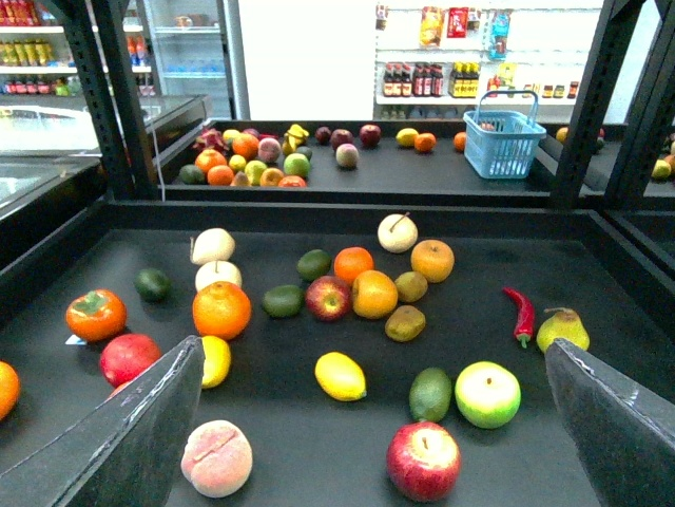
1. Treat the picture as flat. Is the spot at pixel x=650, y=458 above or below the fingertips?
The spot at pixel x=650, y=458 appears below the fingertips in the picture.
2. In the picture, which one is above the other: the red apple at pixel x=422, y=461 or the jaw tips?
The jaw tips appear above the red apple at pixel x=422, y=461 in the picture.
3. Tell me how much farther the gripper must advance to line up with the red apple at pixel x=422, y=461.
About 0.214 metres.
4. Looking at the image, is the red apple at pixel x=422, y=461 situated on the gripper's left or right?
Hmm, right.
